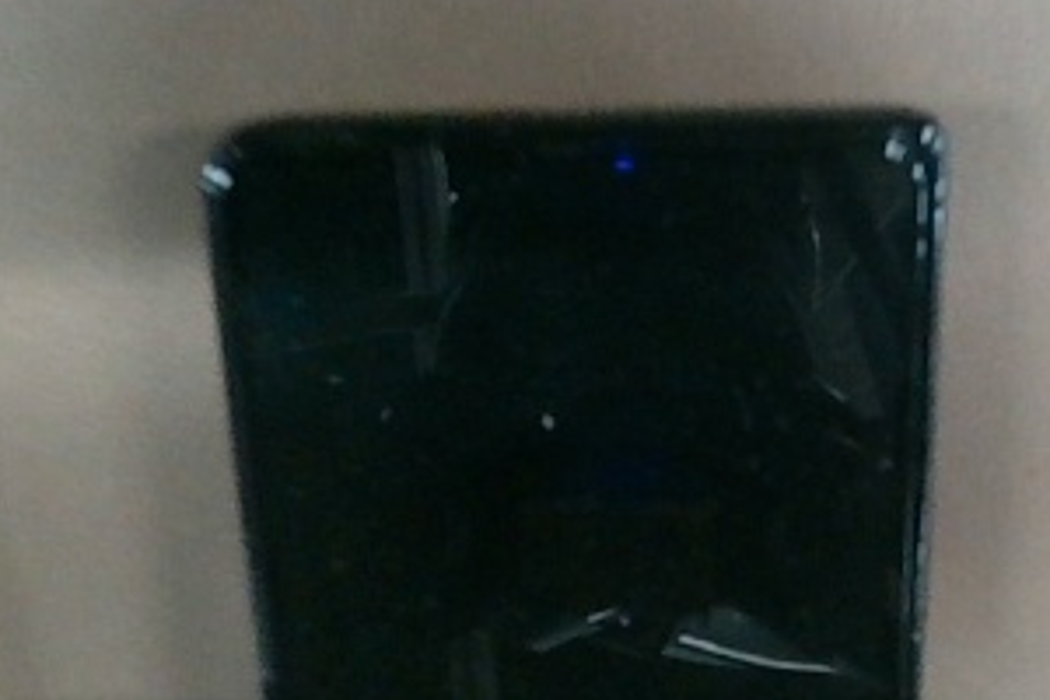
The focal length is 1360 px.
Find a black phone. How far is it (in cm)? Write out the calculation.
Position in the image: (586, 376)
Edges: (264, 663), (918, 663)
Size in the image = 918 - 264 = 654 px
Physical size ≈ 6.9 cm
Distance = focal length · physical size / size in the image = 1360 · 6.9 / 654 = 14.3 cm
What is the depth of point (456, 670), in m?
0.14
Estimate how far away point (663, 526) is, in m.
0.14
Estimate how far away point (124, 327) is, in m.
0.14
